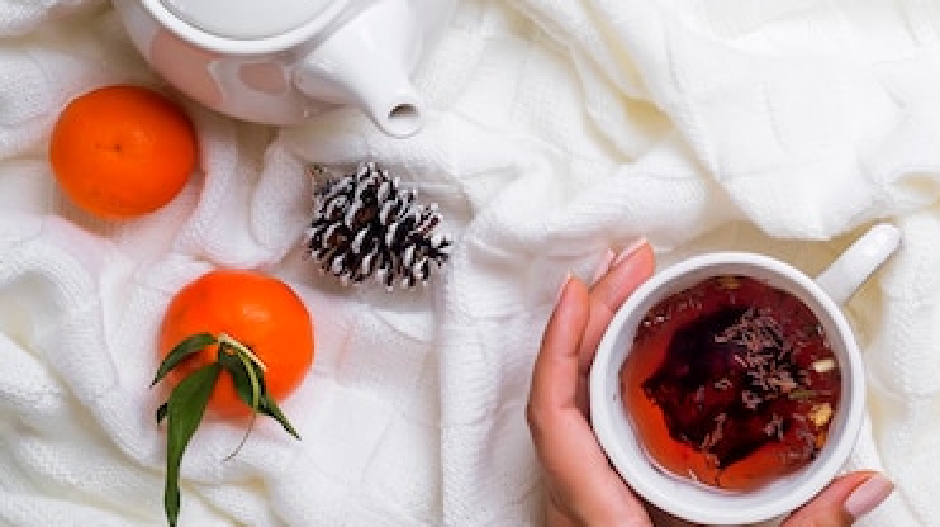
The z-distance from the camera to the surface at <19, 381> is 91.0cm.
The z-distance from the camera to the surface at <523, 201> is 90.7cm.
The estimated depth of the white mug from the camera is 87.0cm.
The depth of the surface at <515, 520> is 92.1cm.
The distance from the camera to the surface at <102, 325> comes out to 91.8cm.
